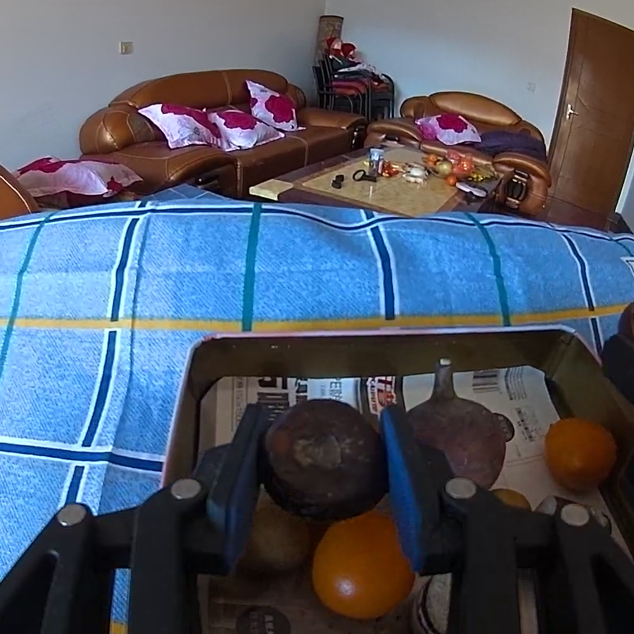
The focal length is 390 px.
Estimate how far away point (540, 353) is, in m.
0.199
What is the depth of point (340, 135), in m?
2.758
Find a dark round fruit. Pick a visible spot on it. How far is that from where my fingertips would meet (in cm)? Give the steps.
Where the fingertips would meet: at (322, 418), depth ≈ 13.1 cm
Dark round fruit: at (322, 455), depth ≈ 9.8 cm
Forward = object depth - fingertip depth = 9.8 - 13.1 = -3.3 cm
Right of the fingertips ≈ 0.0 cm
Down from the fingertips ≈ 0.1 cm
Total distance = sqrt(forward^2 + right^2 + down^2) = sqrt((-3.3)^2 + 0.0^2 + 0.1^2) = 3.3 cm
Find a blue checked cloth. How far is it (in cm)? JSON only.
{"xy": [30, 346], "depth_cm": 18.3}
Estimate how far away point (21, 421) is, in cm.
15.7
